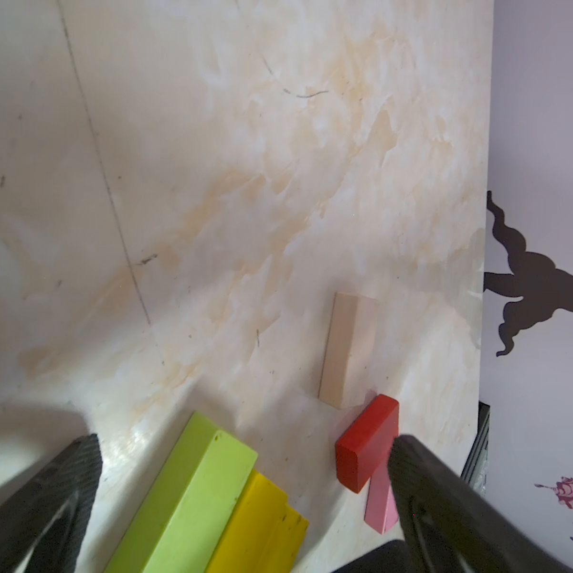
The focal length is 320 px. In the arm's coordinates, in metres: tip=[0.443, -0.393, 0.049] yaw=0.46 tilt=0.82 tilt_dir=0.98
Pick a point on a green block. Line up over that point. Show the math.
Green block: pixel (194, 501)
Spot straight below the gripper: (189, 419)
Offset right in the picture: about -0.003 m
Offset up in the picture: about -0.024 m
Picture right, in the arm's axes = (cos(yaw), sin(yaw)) = (cos(0.46), sin(0.46)) = (0.896, 0.444)
Picture up, in the arm's axes = (-sin(yaw), cos(yaw)) = (-0.444, 0.896)
Move = offset right * picture right + offset up * picture up = -0.003 * (0.896, 0.444) + (-0.024) * (-0.444, 0.896) = (0.008, -0.023) m
New position = tip + move = (0.443, -0.393) + (0.008, -0.023) = (0.451, -0.416) m
Distance to move = sqrt(0.008^2 + (-0.023)^2) = 0.024 m
Lined up before the move (within 0.02 m)? 0.024 >= 0.02, so no
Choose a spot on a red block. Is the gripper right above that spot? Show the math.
Red block: pixel (368, 448)
Spot straight below the gripper: (189, 419)
Offset right in the picture: about 0.125 m
Offset up in the picture: about -0.061 m
Picture right, in the arm's axes = (cos(yaw), sin(yaw)) = (cos(0.46), sin(0.46)) = (0.896, 0.444)
Picture up, in the arm's axes = (-sin(yaw), cos(yaw)) = (-0.444, 0.896)
Move = offset right * picture right + offset up * picture up = 0.125 * (0.896, 0.444) + (-0.061) * (-0.444, 0.896) = (0.139, 0.001) m
New position = tip + move = (0.443, -0.393) + (0.139, 0.001) = (0.582, -0.392) m
Distance to move = sqrt(0.139^2 + 0.001^2) = 0.139 m
Lined up (within 0.02 m)? 0.139 >= 0.02, so no
